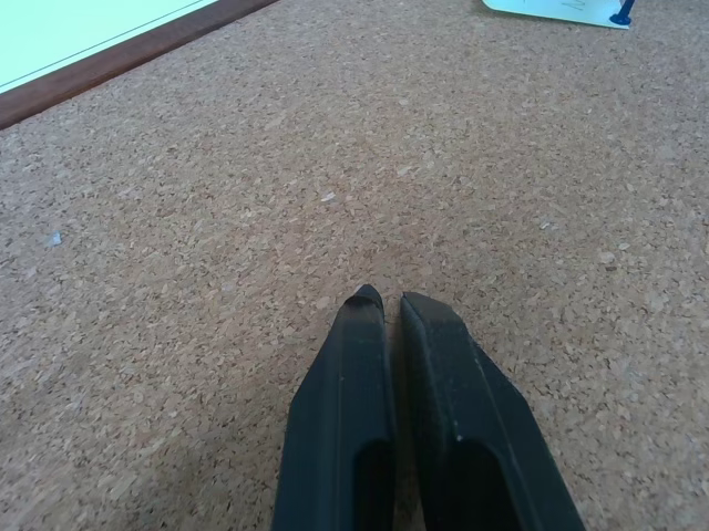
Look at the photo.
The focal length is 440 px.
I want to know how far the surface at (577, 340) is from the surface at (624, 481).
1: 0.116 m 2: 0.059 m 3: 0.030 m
3: 0.030 m
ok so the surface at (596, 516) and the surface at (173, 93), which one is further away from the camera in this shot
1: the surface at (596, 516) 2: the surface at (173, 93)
2: the surface at (173, 93)
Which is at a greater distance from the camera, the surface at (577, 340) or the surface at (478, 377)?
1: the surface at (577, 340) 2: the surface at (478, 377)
1: the surface at (577, 340)
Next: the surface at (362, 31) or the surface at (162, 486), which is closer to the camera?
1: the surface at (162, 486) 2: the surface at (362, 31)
1: the surface at (162, 486)
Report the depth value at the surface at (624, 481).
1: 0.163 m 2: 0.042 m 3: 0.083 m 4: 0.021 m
3: 0.083 m
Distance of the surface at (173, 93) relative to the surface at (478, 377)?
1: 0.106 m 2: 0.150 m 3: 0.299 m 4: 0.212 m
2: 0.150 m
